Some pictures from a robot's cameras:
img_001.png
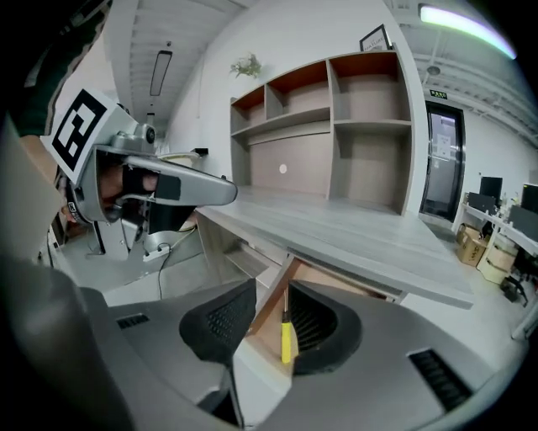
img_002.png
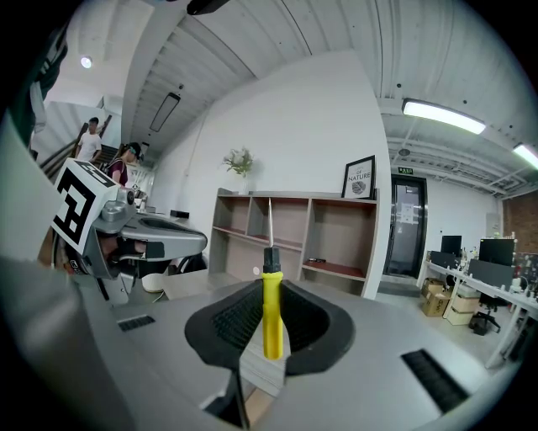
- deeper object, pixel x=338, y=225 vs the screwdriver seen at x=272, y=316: pixel x=338, y=225
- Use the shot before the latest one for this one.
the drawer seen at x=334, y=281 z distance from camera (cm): 21.6
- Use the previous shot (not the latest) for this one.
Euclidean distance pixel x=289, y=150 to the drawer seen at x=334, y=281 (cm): 63.3
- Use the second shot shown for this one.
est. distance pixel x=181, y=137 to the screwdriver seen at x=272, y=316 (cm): 319.9
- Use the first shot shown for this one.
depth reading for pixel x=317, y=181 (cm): 58.1
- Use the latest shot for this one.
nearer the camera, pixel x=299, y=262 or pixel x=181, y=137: pixel x=299, y=262
